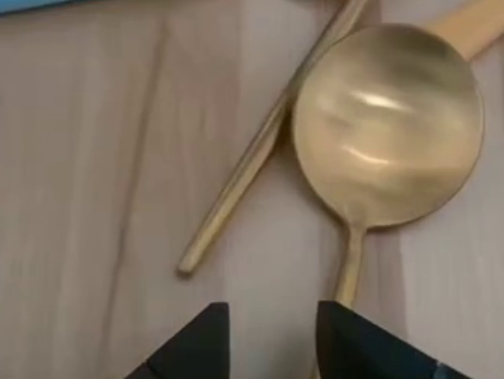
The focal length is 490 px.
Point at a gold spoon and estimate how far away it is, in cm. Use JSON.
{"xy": [388, 114], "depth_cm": 12.2}
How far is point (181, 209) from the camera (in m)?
0.123
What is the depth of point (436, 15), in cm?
15.4
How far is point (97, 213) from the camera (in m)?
0.120
